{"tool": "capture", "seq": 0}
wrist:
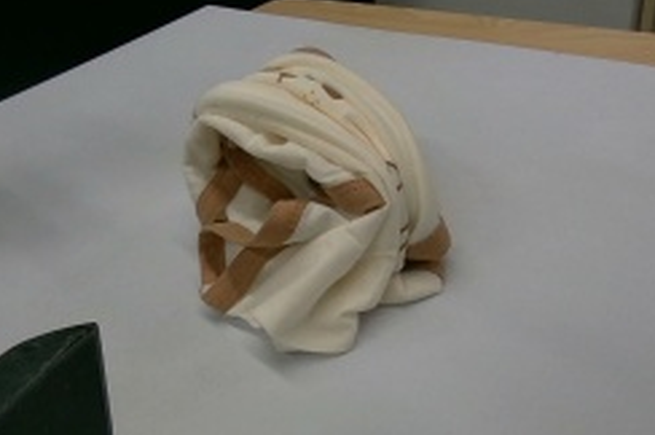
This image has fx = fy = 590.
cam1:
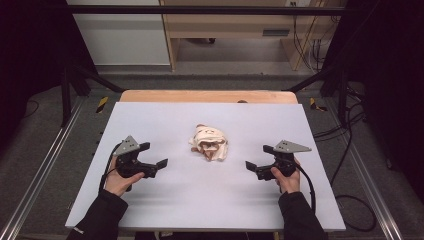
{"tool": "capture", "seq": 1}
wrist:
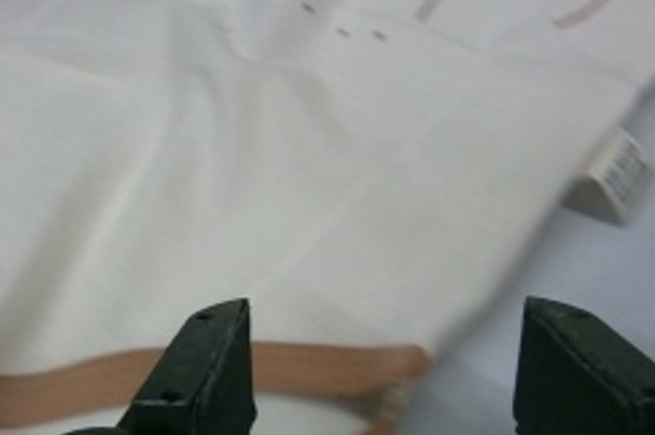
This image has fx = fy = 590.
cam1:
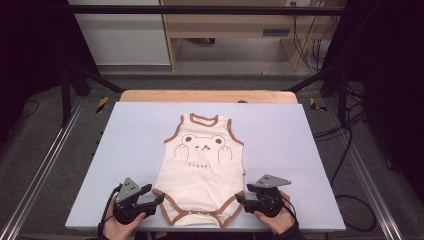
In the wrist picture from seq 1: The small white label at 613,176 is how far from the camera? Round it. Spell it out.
six inches

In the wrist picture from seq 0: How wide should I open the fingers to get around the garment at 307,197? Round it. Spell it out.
four inches

